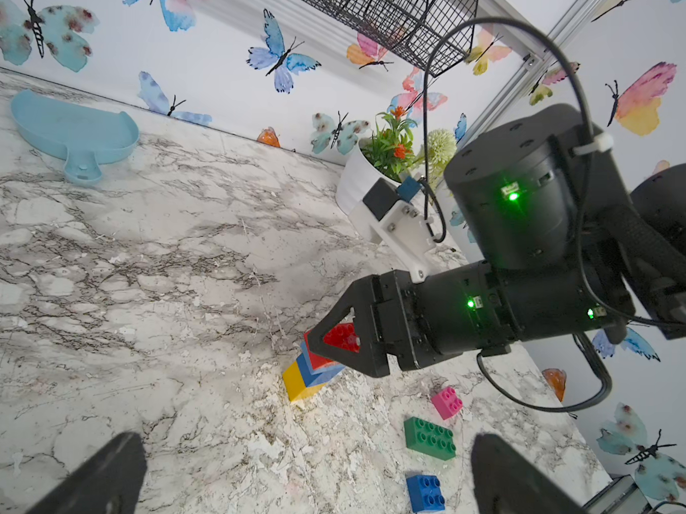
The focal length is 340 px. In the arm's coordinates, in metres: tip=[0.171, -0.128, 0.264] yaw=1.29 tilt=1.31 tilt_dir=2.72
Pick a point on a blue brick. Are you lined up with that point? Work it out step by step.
Blue brick: pixel (423, 484)
Going straight down, the gripper lands: below the image
Error right in the image ≈ 0.274 m
Error up in the image ≈ 0.072 m
Image right, in the arm's axes = (cos(yaw), sin(yaw)) = (cos(1.29), sin(1.29)) = (0.277, 0.961)
Image up, in the arm's axes = (-sin(yaw), cos(yaw)) = (-0.961, 0.277)
Move = error right × image right + error up × image up = 0.274 × (0.277, 0.961) + 0.072 × (-0.961, 0.277) = (0.007, 0.283) m
New position = tip + move = (0.171, -0.128) + (0.007, 0.283) = (0.178, 0.155) m
Length of the move = √(0.007² + 0.283²) = 0.283 m
Lined up (within 0.02 m)? 0.283 ≥ 0.02, so no
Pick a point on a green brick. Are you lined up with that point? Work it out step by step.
Green brick: pixel (429, 439)
Going straight down, the gripper lands: below the image
Error right in the image ≈ 0.299 m
Error up in the image ≈ 0.121 m
Image right, in the arm's axes = (cos(yaw), sin(yaw)) = (cos(1.29), sin(1.29)) = (0.277, 0.961)
Image up, in the arm's axes = (-sin(yaw), cos(yaw)) = (-0.961, 0.277)
Move = error right × image right + error up × image up = 0.299 × (0.277, 0.961) + 0.121 × (-0.961, 0.277) = (-0.033, 0.321) m
New position = tip + move = (0.171, -0.128) + (-0.033, 0.321) = (0.138, 0.193) m
Length of the move = √((-0.033)² + 0.321²) = 0.323 m
Lined up (within 0.02 m)? 0.323 ≥ 0.02, so no
